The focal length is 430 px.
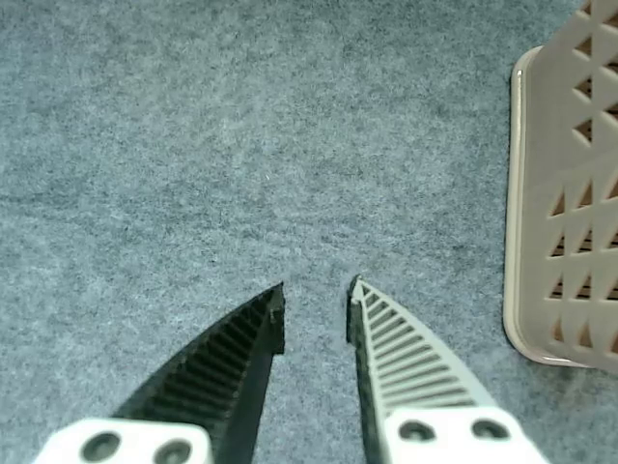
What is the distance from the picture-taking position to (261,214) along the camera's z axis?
19.3 cm

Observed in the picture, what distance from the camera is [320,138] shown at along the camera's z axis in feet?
0.65

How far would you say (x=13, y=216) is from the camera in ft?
0.62

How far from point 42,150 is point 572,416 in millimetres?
256

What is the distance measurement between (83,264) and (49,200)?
0.03m

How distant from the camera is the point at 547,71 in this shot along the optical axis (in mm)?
179

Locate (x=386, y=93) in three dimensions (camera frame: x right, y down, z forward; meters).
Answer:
(0.036, -0.064, 0.202)

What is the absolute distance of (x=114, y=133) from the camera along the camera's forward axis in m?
0.20

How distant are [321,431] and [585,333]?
0.10 metres

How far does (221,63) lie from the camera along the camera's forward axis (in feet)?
0.66

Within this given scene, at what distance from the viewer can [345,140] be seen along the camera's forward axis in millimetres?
199

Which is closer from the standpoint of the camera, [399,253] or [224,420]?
[224,420]

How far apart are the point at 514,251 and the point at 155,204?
6.19 inches

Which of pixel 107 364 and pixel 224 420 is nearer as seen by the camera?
pixel 224 420

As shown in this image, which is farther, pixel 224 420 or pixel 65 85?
pixel 65 85

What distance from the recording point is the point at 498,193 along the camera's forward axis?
7.76 inches

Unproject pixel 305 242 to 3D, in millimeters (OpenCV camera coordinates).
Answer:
(-1, 4, 192)

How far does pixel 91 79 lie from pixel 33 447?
15.9cm

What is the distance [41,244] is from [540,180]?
211mm

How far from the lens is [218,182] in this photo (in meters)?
0.19

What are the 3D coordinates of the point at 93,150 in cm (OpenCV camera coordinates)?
(-9.6, -3.6, 19.5)
